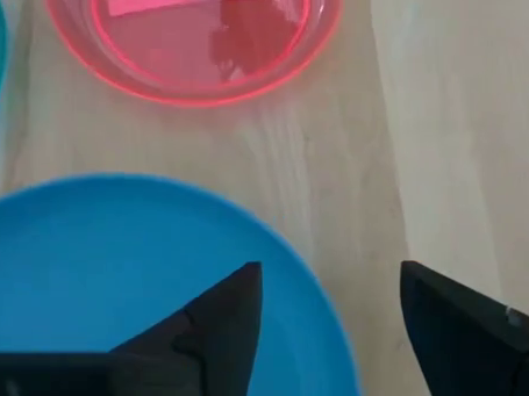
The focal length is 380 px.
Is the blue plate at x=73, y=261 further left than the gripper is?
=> yep
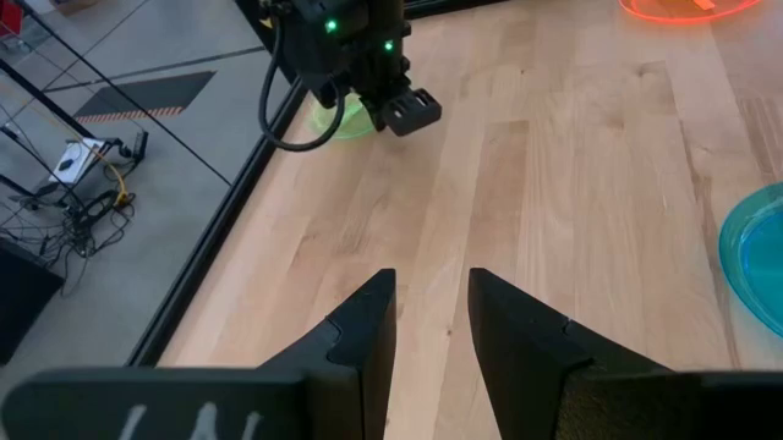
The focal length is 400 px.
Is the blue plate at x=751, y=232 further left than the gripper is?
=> nope
